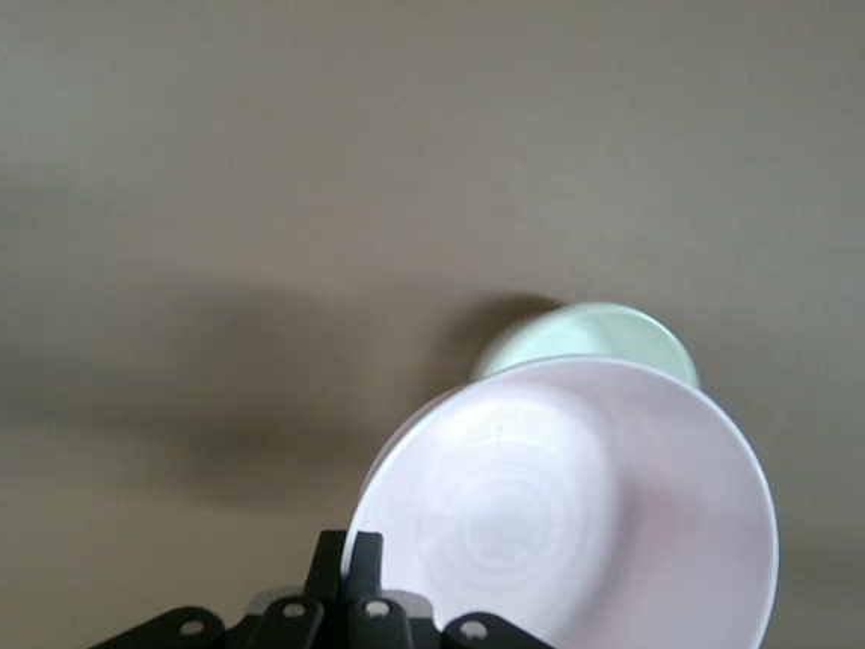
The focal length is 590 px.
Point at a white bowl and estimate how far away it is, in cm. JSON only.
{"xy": [578, 498], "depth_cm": 19.9}
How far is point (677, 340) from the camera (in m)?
0.296
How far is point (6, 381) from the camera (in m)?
0.284
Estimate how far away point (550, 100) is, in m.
0.288
